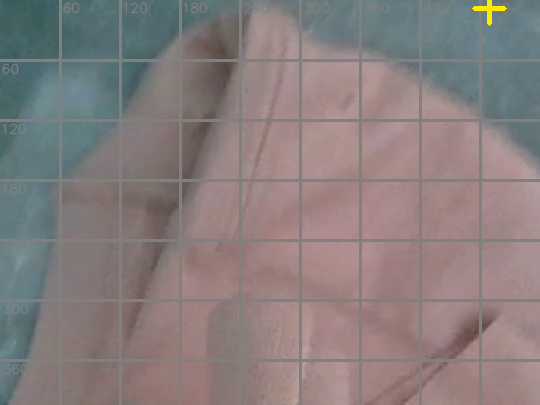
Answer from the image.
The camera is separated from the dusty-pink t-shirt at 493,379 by 22.2cm.
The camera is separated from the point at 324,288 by 21.9cm.
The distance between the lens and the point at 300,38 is 23.0cm.
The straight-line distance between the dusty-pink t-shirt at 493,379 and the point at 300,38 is 10.8cm.
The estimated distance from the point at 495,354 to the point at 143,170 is 10.9cm.
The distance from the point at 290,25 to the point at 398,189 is 5.4cm.
